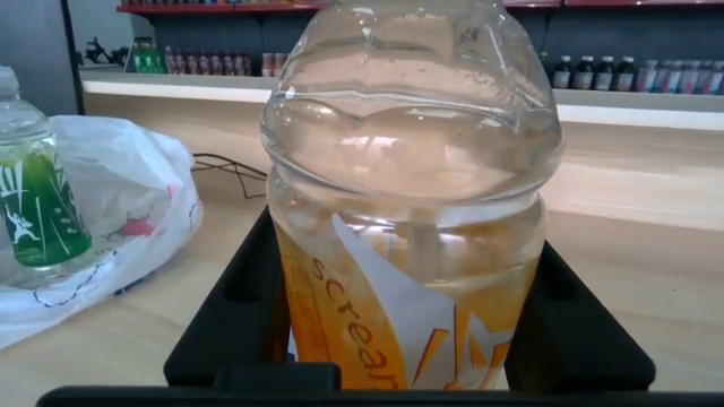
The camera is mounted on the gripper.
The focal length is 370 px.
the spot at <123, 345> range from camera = 31.6 centimetres
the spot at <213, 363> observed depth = 6.5 centimetres
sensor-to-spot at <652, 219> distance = 50.6 centimetres
